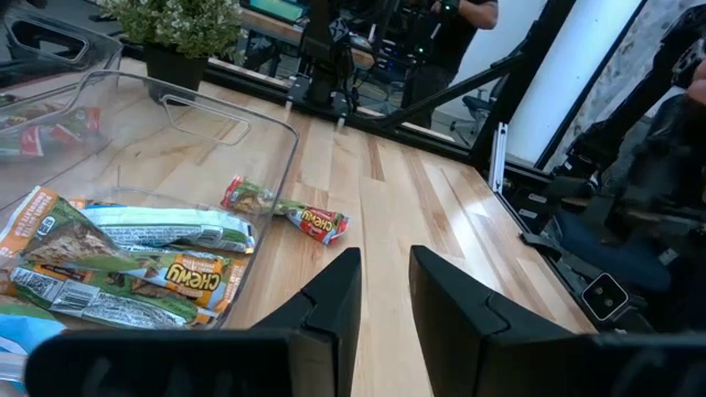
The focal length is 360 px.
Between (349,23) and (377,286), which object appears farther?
(349,23)

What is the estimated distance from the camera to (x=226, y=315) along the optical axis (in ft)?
0.796

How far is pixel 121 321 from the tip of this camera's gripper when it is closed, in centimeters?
19.7

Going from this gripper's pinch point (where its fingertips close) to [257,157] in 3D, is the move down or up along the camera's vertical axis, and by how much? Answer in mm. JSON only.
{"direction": "up", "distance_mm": 83}

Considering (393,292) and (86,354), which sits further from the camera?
(393,292)

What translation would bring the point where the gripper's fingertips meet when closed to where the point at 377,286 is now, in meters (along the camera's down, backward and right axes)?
(0.063, -0.243, 0.011)

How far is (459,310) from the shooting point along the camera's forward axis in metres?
0.067

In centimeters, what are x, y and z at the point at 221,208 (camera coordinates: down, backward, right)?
(0.7, -37.3, -14.1)

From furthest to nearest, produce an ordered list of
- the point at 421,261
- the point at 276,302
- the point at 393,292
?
the point at 393,292, the point at 276,302, the point at 421,261

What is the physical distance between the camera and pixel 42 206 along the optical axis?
21.4cm

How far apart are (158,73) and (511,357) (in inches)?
23.74

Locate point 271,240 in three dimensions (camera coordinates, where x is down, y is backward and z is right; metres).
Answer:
(0.039, -0.357, -0.084)

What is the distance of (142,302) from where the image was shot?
22.6 centimetres

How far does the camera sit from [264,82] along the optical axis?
77.1cm

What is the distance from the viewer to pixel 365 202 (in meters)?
0.495

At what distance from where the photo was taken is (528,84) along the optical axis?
73.7cm

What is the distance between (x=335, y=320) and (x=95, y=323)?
0.227 m

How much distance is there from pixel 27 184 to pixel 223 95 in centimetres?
41.1

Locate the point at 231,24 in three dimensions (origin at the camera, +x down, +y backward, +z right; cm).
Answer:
(-26.3, -52.4, -18.5)

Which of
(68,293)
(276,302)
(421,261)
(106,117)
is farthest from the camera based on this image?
(106,117)

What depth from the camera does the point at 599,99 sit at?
109.74 inches

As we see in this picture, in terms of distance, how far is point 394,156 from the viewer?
2.284ft

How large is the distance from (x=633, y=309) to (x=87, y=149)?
24.21 inches

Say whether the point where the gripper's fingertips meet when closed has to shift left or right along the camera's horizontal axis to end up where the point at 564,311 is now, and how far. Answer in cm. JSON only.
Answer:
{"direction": "right", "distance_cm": 23.4}

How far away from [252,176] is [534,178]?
0.656m

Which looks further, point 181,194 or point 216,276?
point 181,194

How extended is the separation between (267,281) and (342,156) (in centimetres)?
34.0
